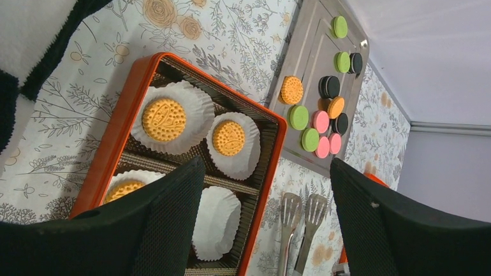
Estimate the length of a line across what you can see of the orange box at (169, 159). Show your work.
Physical size ≈ 21.0 cm
Opposite edges: (104, 133), (266, 200)
Size in the image = √((266 − 104)² + (200 − 133)²) = 175 px
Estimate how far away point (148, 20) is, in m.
0.301
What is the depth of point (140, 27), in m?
0.295
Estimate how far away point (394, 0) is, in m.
0.523
